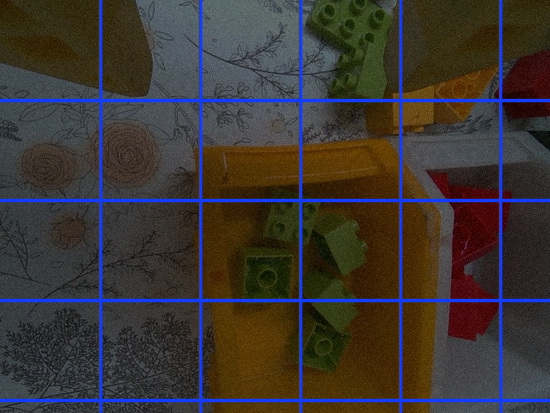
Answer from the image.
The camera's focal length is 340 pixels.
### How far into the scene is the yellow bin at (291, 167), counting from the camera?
18.6 centimetres

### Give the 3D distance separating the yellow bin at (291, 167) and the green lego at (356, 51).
8.5 centimetres

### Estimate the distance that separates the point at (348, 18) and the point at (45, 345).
27.6 centimetres

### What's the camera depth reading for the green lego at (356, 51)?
20.3 centimetres

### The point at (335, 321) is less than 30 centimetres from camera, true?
Yep

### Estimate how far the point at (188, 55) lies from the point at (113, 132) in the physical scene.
6.4 centimetres

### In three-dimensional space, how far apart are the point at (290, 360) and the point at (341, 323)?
5.9 centimetres

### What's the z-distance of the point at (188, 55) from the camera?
19.9 centimetres

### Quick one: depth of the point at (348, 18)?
20.9 centimetres

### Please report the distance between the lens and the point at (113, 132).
19.4 centimetres

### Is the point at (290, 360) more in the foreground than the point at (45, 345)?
Nope

